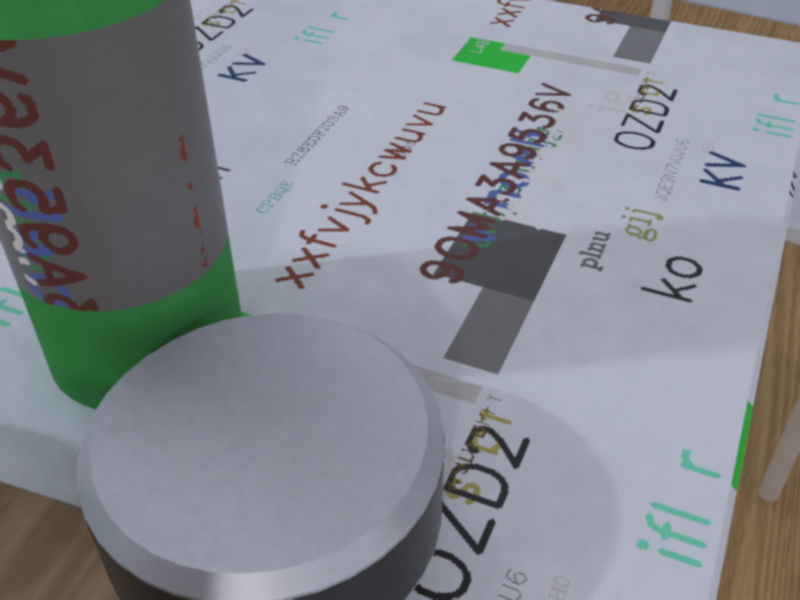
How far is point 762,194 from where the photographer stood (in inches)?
13.42

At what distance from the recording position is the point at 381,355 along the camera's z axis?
0.225 metres

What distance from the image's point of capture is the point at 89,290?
0.229 meters

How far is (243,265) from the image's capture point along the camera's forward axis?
1.019 ft

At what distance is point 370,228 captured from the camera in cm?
32.6

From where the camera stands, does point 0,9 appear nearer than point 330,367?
Yes

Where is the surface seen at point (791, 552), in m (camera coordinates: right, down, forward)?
(0.530, 0.342, 1.216)

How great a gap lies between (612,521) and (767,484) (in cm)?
114.8

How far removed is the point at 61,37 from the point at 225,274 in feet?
0.290

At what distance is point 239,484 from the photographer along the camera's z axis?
0.196 m

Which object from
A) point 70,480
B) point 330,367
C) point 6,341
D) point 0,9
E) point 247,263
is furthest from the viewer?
point 247,263

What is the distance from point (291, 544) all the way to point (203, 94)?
114 mm

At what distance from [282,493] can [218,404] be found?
0.102ft

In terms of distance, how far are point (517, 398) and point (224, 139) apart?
17.9 centimetres

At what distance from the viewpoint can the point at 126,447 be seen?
204 millimetres

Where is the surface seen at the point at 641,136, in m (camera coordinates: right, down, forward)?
(0.100, -0.068, 0.372)

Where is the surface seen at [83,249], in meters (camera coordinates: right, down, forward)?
(-0.077, -0.012, 0.220)

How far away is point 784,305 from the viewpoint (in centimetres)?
158.9

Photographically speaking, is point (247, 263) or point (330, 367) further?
point (247, 263)

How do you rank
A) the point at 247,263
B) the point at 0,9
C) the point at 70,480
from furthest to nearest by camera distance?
the point at 247,263 > the point at 70,480 > the point at 0,9

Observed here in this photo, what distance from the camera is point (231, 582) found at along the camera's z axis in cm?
17.9

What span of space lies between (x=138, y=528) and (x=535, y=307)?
0.499 ft

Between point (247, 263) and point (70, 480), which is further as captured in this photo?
point (247, 263)
